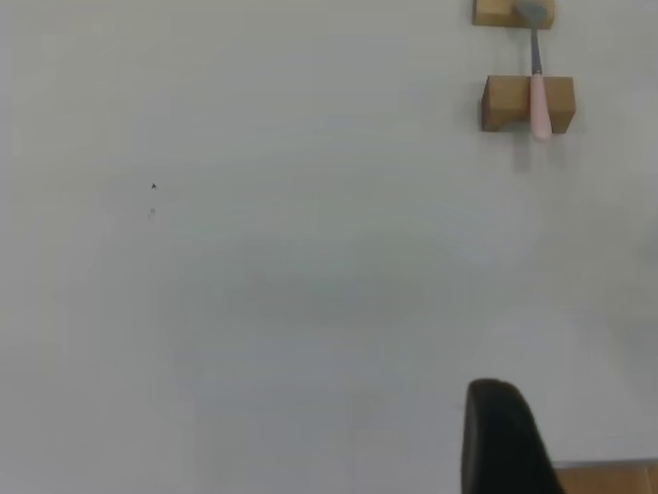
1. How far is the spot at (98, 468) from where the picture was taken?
Maybe 466mm.
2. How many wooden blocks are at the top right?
Two blocks.
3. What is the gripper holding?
The gripper isn't visibly holding anything.
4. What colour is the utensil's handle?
Pink.
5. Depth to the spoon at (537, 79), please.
About 539mm.
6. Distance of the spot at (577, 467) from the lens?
I'd say 462mm.
